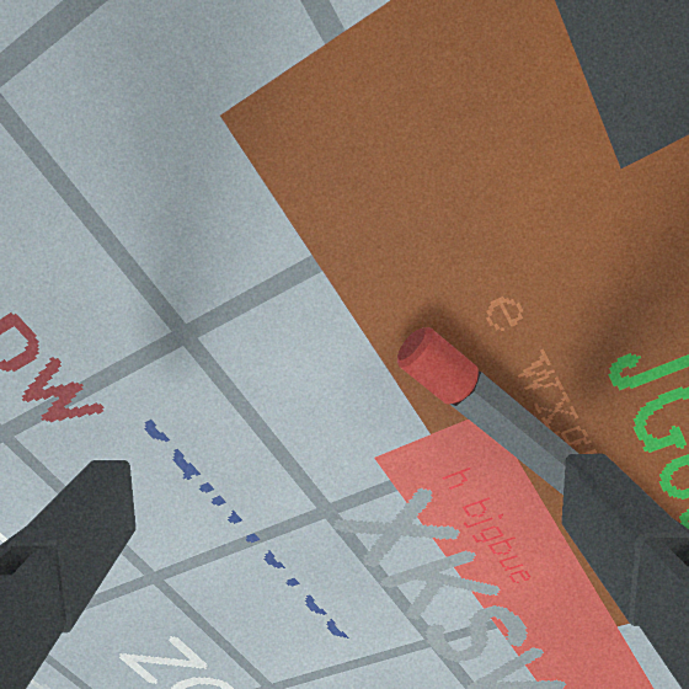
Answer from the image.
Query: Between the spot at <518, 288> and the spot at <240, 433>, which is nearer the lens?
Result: the spot at <518, 288>
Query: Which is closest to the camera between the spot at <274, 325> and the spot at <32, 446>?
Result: the spot at <274, 325>
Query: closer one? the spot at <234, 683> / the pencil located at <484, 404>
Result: the pencil located at <484, 404>
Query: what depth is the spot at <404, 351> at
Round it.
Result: 12cm
